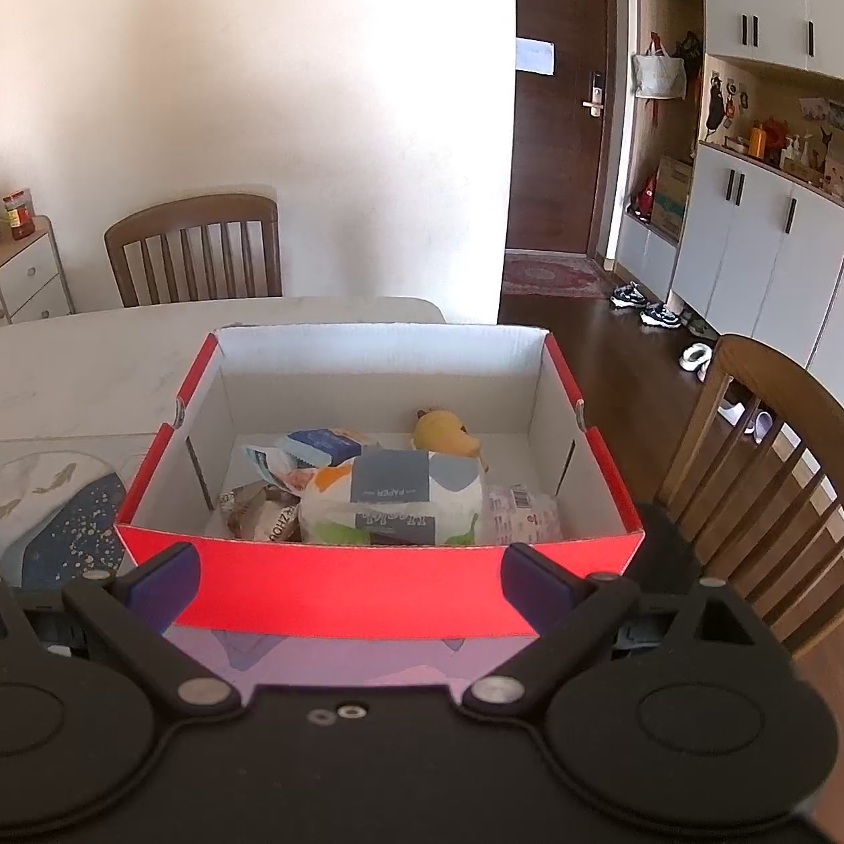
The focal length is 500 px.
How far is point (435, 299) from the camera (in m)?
1.359
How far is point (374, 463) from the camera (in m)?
0.295
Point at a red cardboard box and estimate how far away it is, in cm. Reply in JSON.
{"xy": [384, 587], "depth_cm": 24.9}
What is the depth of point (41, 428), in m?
0.478
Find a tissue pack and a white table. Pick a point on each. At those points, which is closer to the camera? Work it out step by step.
Tissue pack: at (391, 493), depth: about 28.1 cm
White table: at (50, 376), depth: about 55.8 cm
Compare the depths: 28.1 < 55.8
Closer to the camera: tissue pack
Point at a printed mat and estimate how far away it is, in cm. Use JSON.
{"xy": [63, 510], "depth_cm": 38.7}
